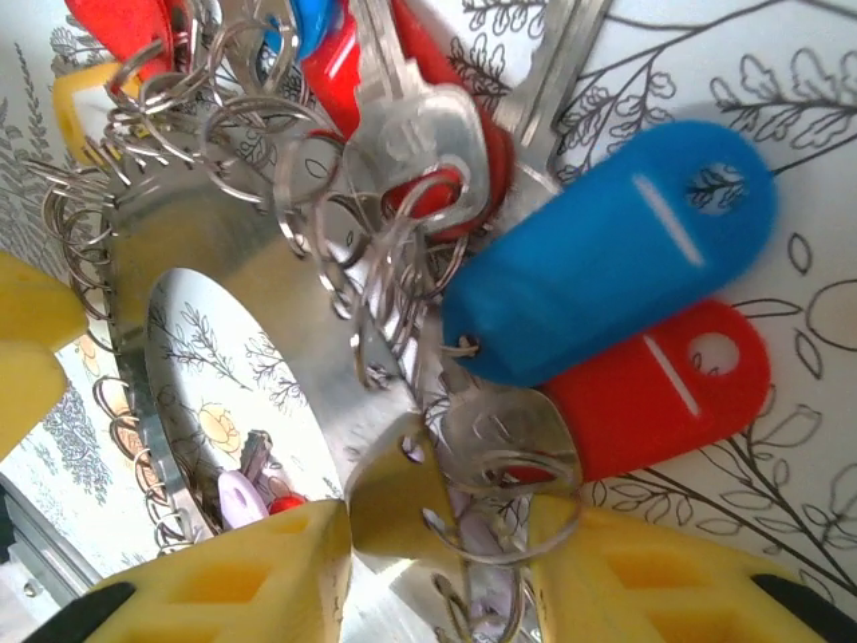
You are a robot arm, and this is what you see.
To slide the red-tagged key at pixel [126, 26] away from the blue-tagged key at pixel [620, 253], which way do I push it, left or right, from the camera's view? Return JSON.
Answer:
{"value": "left"}
When the wrist drifts right in the image from above the red-tagged key at pixel [126, 26], is it going away from or toward the blue-tagged key at pixel [620, 253]? Return JSON.
Answer:
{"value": "toward"}
Were the two exactly the same model, which would appear tinier in this gripper's view, the red-tagged key at pixel [126, 26] or the blue-tagged key at pixel [620, 253]? Return JSON.
Answer:
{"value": "the red-tagged key"}
